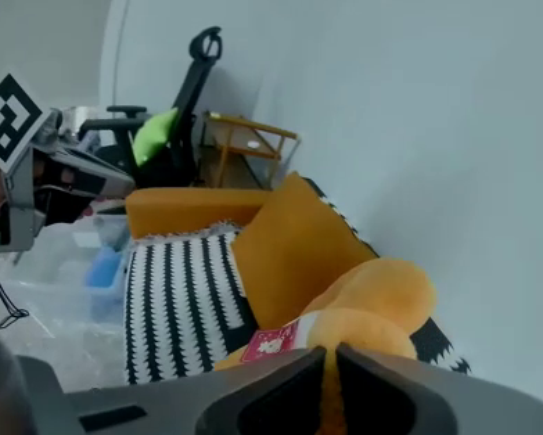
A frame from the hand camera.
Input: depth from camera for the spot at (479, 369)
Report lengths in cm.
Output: Estimated at 21.2 centimetres.
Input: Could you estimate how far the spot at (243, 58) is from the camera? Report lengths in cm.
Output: Close to 121.8 centimetres.
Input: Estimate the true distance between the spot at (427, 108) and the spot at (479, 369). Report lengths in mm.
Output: About 597 millimetres.
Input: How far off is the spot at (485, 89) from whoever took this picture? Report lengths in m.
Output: Depth: 0.246 metres.
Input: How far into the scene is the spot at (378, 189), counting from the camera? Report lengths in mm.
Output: It's about 515 millimetres away.
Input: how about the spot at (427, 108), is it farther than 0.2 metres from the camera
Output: Yes.
